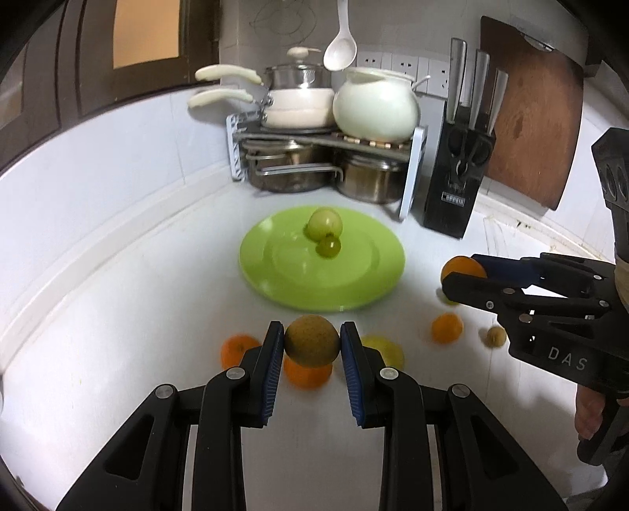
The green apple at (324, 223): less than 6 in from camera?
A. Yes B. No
B
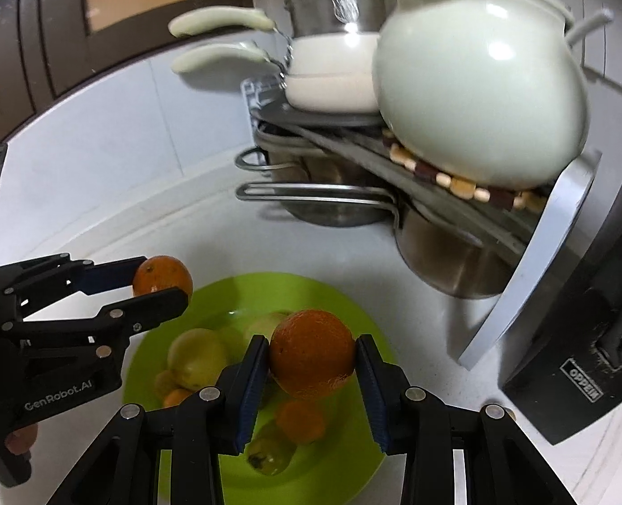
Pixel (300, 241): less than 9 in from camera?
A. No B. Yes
A
